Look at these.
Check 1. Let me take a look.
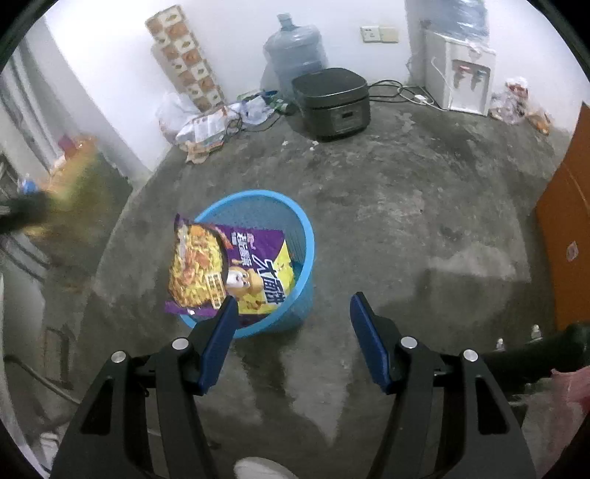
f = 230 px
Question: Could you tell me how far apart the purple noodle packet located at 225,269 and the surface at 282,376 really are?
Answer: ~26 centimetres

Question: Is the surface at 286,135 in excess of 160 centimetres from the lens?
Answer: no

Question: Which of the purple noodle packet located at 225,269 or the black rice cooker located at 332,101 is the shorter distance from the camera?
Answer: the purple noodle packet

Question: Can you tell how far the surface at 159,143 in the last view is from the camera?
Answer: ~104 centimetres

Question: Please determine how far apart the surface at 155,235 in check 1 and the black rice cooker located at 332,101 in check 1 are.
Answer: ~78 centimetres

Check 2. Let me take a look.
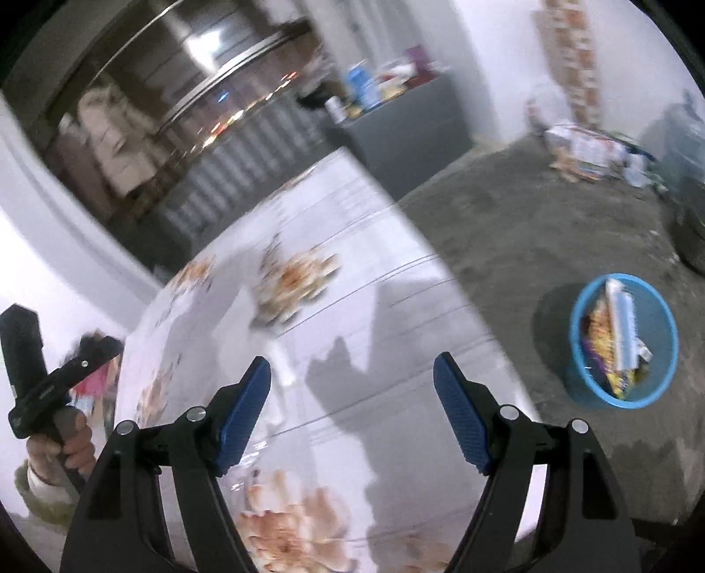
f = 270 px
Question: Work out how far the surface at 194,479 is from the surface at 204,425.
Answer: ~2 centimetres

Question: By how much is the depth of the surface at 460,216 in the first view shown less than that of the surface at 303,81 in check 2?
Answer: 124 centimetres

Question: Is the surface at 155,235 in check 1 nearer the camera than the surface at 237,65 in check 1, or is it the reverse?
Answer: the surface at 155,235 in check 1

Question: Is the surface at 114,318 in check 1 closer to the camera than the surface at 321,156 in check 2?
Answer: yes

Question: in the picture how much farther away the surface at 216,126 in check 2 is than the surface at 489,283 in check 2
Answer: ~104 centimetres

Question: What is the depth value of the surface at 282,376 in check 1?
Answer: ~41 centimetres

